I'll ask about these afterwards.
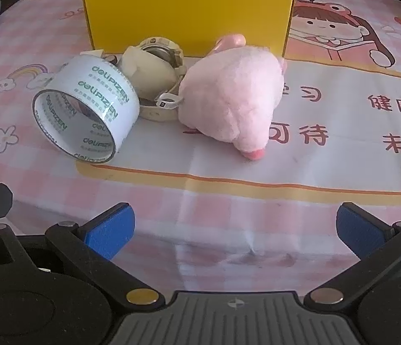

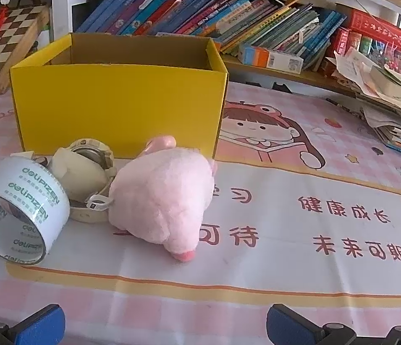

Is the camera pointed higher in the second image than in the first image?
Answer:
yes
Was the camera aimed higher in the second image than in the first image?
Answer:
yes
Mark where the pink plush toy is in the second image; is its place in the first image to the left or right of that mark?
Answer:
right
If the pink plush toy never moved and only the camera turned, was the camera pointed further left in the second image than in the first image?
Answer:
no
